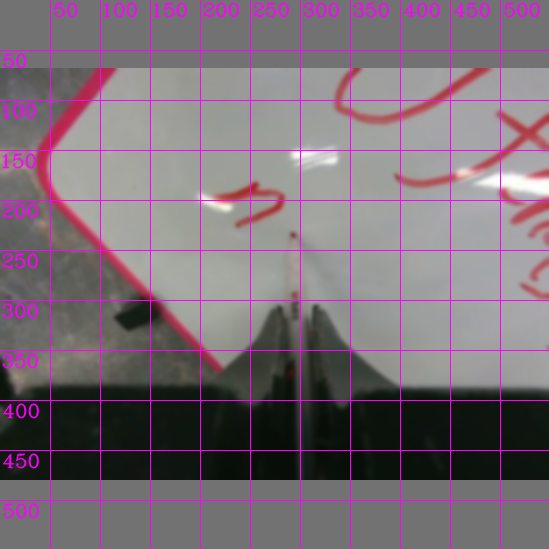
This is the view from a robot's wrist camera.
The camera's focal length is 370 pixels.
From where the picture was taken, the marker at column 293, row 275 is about 161 mm away.
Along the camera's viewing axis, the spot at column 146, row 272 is 226 mm out.
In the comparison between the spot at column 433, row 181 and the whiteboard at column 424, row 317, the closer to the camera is the spot at column 433, row 181.
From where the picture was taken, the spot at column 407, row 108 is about 146 mm away.
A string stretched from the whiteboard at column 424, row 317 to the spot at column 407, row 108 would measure 103 mm.
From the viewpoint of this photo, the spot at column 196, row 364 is 272 mm away.
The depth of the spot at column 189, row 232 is 204 mm.
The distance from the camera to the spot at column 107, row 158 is 195 mm.
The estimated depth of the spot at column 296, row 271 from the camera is 162 mm.
